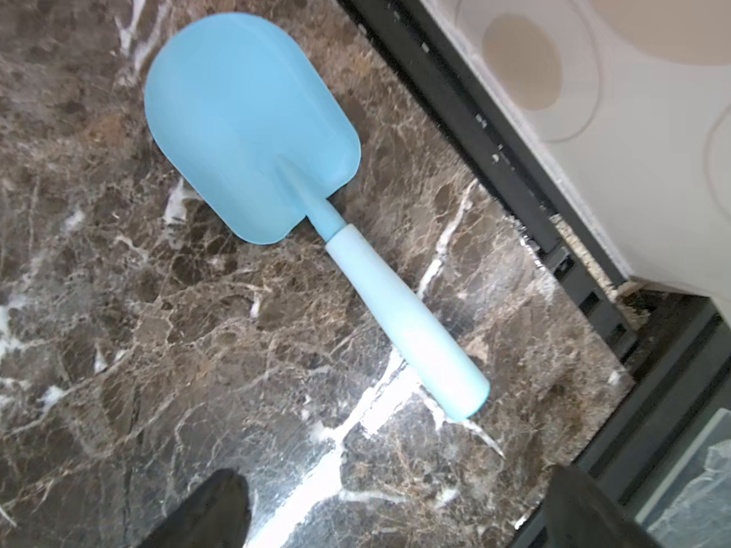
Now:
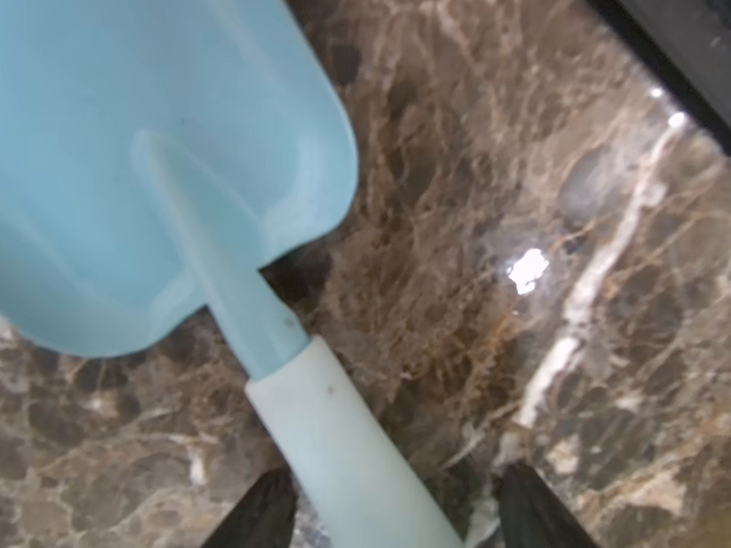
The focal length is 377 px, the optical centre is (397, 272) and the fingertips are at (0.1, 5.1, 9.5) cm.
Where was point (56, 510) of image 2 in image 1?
[163, 325]
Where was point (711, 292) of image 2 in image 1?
[490, 248]
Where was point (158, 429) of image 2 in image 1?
[242, 280]
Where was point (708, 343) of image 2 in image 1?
[491, 271]
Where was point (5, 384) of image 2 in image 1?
[169, 243]
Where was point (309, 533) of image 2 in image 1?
[305, 356]
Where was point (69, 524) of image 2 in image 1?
[166, 337]
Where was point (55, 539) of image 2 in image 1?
[153, 347]
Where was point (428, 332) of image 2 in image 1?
[380, 247]
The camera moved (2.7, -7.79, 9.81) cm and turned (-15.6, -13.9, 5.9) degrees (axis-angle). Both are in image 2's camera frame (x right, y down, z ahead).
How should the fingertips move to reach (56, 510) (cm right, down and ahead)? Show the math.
In image 1: (163, 325)
Lens distortion: small
Without the rotation = (163, 325) rotated by (15.6, 13.9, -5.9) degrees = (277, 238)
Disparity in y = 238 - 510 = -272 px
Pixels from centre = 238 - 272 = -34 px
Depth = (focal length · move down - pixels from centre · move ahead) / disparity = (377 · (-7.79) - (-34) · 9.81) / (-272) = (-2936.83 - (-333.54)) / (-272) = -2603.29 / (-272) = 9.6 cm
Right of the camera ≈ -8.7 cm
Down from the camera ≈ 5.7 cm
Offset = (right, down, depth) - fingertips = (-8.7, 5.7, 9.6) - (0.1, 5.1, 9.5) = (-8.8, 0.6, 0.1) cm
Between the fingers? no
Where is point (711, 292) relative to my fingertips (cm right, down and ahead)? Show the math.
In image 1: (490, 248)
Lens distortion: small
Without the rotation = (490, 248) rotated by (15.6, 13.9, -5.9) degrees = (596, 115)
Disparity in y = 115 - 292 = -177 px
Pixels from centre = 115 - 272 = -157 px
Depth = (focal length · move down - pixels from centre · move ahead) / disparity = (377 · (-7.79) - (-157) · 9.81) / (-177) = (-2936.83 - (-1540.17)) / (-177) = -1396.66 / (-177) = 7.9 cm
Right of the camera = (x - centre x) · depth / focal length = (711 - 397) · 7.9 / 377 = 6.6 cm
Down from the camera = (y - centre y) · depth / focal length = (292 - 272) · 7.9 / 377 = 0.4 cm
Offset = (right, down, depth) - fingertips = (6.6, 0.4, 7.9) - (0.1, 5.1, 9.5) = (6.5, -4.7, -1.6) cm
Between the fingers? no
